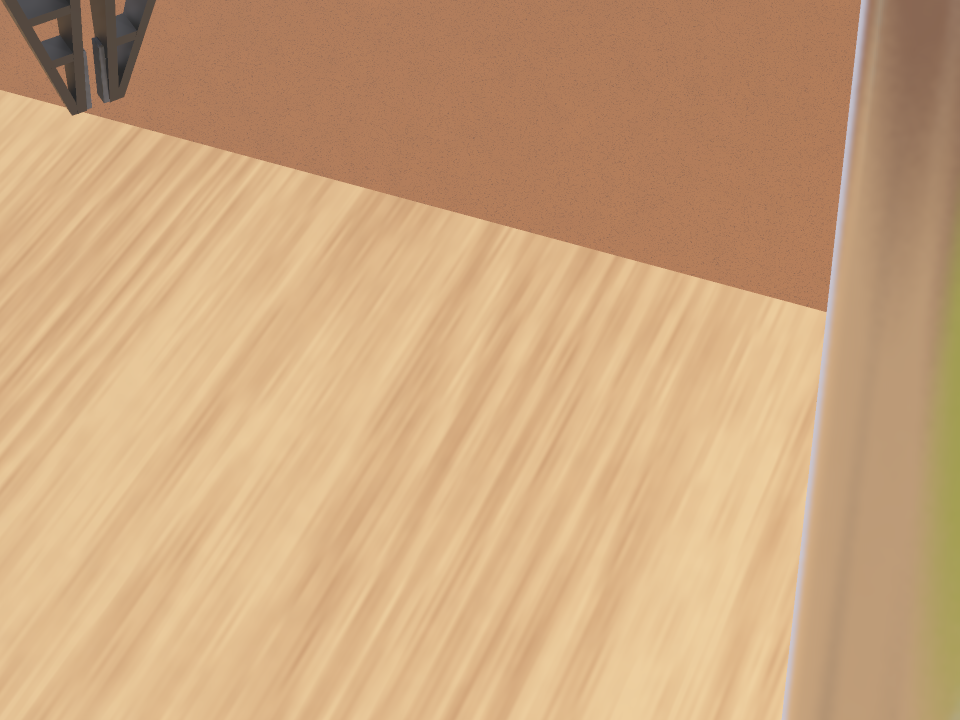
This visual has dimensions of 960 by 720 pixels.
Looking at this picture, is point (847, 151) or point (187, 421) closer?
point (847, 151)

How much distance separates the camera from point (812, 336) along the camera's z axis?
895 millimetres

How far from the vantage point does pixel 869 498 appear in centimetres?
21.0

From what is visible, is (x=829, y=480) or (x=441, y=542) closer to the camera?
(x=829, y=480)

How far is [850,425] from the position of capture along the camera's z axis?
0.209m

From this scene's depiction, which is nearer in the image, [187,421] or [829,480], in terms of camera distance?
[829,480]

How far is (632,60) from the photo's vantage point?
102.95 inches

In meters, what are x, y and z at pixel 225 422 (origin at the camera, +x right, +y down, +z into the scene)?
(-0.102, 0.025, 0.848)

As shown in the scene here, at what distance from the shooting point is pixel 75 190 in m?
0.955

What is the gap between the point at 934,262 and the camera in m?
0.188

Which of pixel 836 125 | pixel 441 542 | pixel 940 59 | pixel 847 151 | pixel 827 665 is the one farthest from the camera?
pixel 836 125

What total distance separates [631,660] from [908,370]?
576 millimetres

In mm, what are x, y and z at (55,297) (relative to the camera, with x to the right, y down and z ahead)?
(-180, -27, 901)

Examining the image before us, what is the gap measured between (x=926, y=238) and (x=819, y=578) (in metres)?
0.050

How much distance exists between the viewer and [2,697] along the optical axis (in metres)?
0.743

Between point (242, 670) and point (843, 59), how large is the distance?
200.7 cm

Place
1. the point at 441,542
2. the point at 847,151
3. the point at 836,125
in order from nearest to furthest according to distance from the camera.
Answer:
1. the point at 847,151
2. the point at 441,542
3. the point at 836,125

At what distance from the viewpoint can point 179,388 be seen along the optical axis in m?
0.861

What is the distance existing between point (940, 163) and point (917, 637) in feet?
0.181

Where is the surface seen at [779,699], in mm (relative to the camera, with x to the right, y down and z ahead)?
(106, 120, 751)

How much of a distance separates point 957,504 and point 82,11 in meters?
2.563

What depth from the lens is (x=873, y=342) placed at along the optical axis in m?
0.200

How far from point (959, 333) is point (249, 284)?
73.4cm
